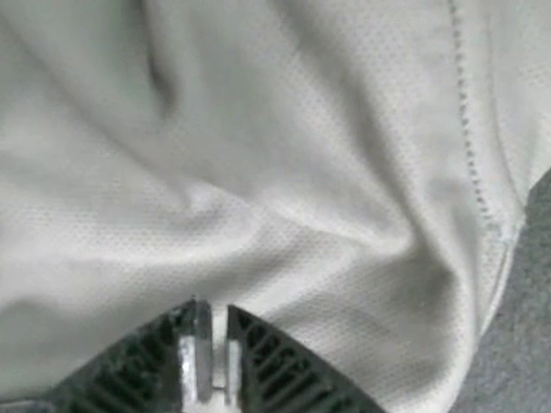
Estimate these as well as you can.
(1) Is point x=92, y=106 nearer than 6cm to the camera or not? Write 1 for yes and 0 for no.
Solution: 0
